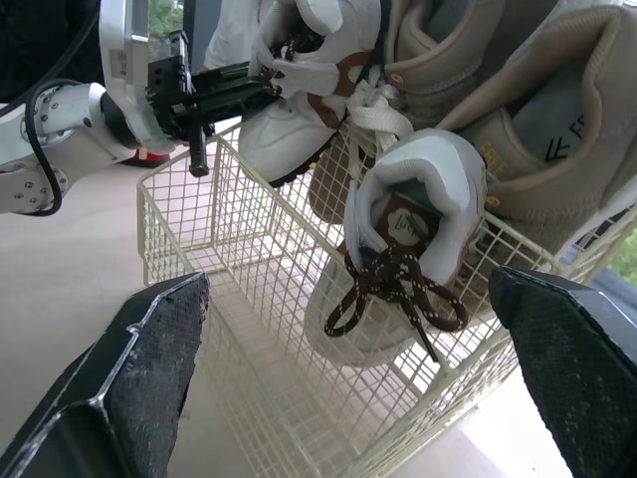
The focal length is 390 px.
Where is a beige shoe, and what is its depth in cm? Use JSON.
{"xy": [443, 50], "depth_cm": 20.2}
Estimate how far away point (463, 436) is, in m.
0.31
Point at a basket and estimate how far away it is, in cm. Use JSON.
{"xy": [309, 415], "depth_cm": 29.7}
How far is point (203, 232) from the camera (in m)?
0.43
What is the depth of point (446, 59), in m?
0.21
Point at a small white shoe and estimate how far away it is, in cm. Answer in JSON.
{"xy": [315, 80], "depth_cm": 23.6}
